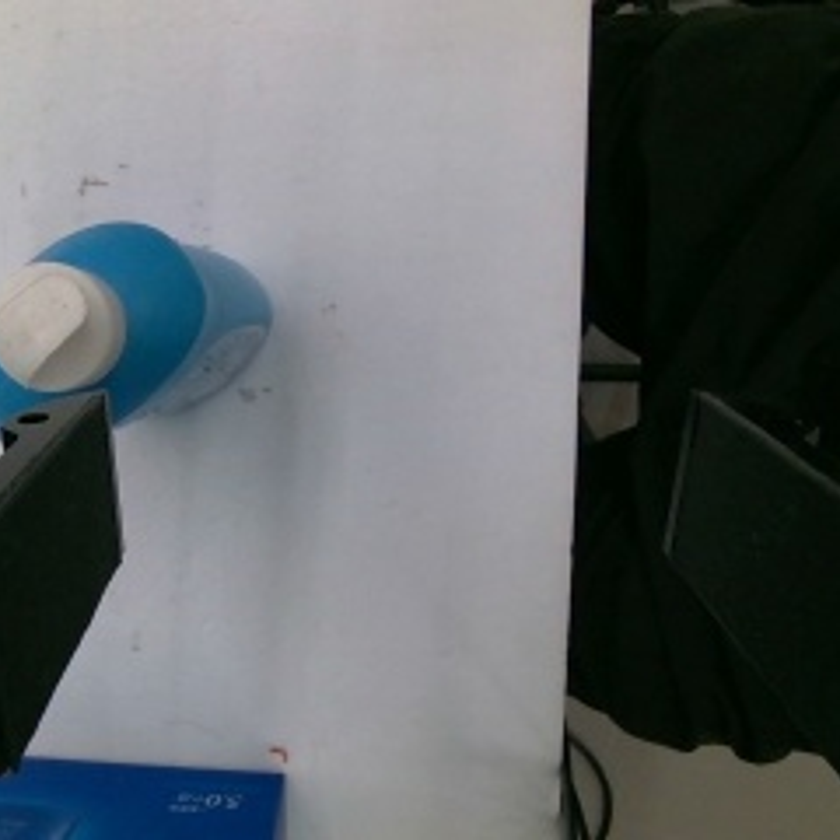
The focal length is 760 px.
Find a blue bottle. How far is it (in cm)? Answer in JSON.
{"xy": [131, 316], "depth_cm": 20.6}
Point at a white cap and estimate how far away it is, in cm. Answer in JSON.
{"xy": [54, 323], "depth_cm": 18.9}
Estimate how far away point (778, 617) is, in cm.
8.4
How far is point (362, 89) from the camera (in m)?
0.367
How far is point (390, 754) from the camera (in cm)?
39.7
